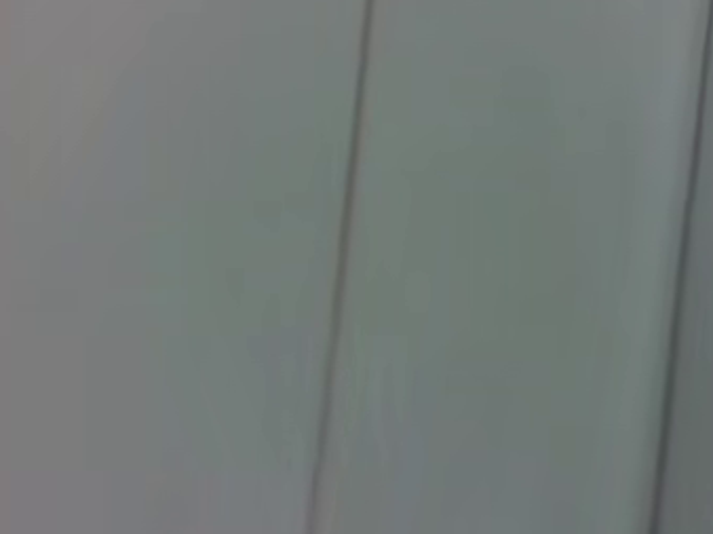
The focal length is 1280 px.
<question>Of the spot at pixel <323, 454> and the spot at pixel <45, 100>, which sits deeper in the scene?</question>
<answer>The spot at pixel <323, 454>.</answer>
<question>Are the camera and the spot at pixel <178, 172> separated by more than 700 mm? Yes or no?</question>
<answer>No.</answer>
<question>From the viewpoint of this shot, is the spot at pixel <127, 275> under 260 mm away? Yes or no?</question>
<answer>No.</answer>
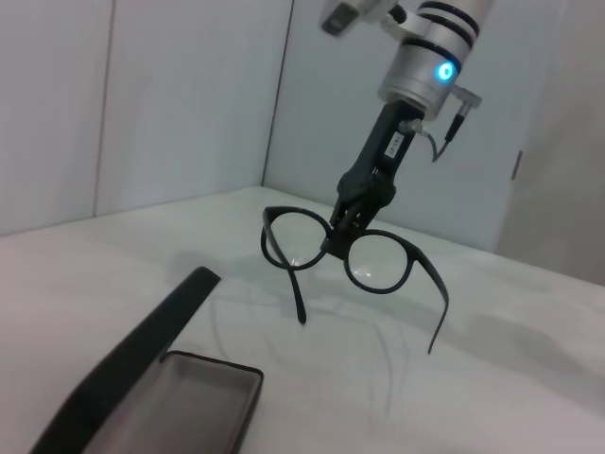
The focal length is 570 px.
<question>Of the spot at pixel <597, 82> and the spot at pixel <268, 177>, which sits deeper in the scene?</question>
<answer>The spot at pixel <268, 177>.</answer>
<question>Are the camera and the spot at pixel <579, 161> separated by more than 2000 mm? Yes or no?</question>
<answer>No.</answer>
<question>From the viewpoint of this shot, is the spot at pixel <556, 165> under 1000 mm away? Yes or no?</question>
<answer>Yes.</answer>
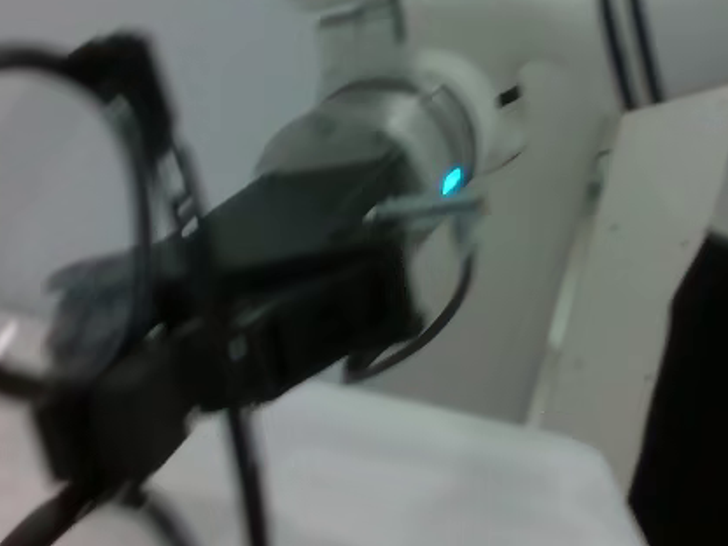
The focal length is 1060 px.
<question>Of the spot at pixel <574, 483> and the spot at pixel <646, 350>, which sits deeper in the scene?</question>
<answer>The spot at pixel <646, 350>.</answer>
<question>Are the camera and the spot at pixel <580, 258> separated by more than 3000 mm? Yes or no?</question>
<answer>No.</answer>
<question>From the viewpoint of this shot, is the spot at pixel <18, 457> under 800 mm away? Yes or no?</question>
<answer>Yes.</answer>
